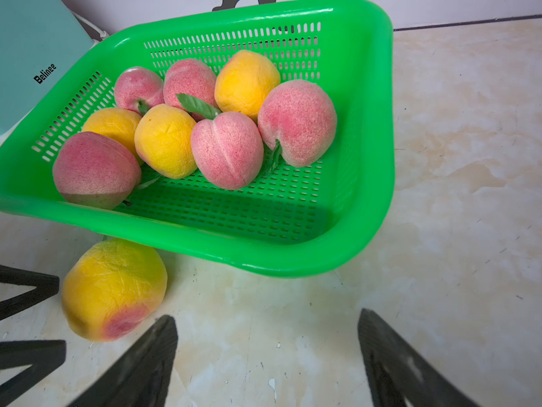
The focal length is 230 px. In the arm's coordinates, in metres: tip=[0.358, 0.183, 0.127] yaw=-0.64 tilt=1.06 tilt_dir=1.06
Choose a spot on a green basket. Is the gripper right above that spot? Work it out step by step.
Green basket: at (288, 226)
Going straight down, the gripper lands at: (299, 342)
Gap right in the picture ≈ -0.003 m
Gap up in the picture ≈ 0.095 m
Picture right, in the arm's axes = (cos(yaw), sin(yaw)) = (cos(-0.64), sin(-0.64)) = (0.802, -0.597)
Picture up, in the arm's axes = (-sin(yaw), cos(yaw)) = (0.597, 0.802)
Move = gap right × picture right + gap up × picture up = -0.003 × (0.802, -0.597) + 0.095 × (0.597, 0.802) = (0.054, 0.078) m
Target = tip + move = (0.358, 0.183) + (0.054, 0.078) = (0.412, 0.261) m
Length of the move = √(0.054² + 0.078²) = 0.095 m
Lined up (within 0.02 m)? 0.095 ≥ 0.02, so no
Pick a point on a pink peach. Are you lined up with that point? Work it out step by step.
Pink peach: at (297, 116)
Going straight down, the gripper lands at: (299, 342)
Gap right in the picture ≈ 0.018 m
Gap up in the picture ≈ 0.163 m
Picture right, in the arm's axes = (cos(yaw), sin(yaw)) = (cos(-0.64), sin(-0.64)) = (0.802, -0.597)
Picture up, in the arm's axes = (-sin(yaw), cos(yaw)) = (0.597, 0.802)
Move = gap right × picture right + gap up × picture up = 0.018 × (0.802, -0.597) + 0.163 × (0.597, 0.802) = (0.112, 0.120) m
Target = tip + move = (0.358, 0.183) + (0.112, 0.120) = (0.470, 0.303) m
Length of the move = √(0.112² + 0.120²) = 0.164 m
Lined up (within 0.02 m)? 0.164 ≥ 0.02, so no
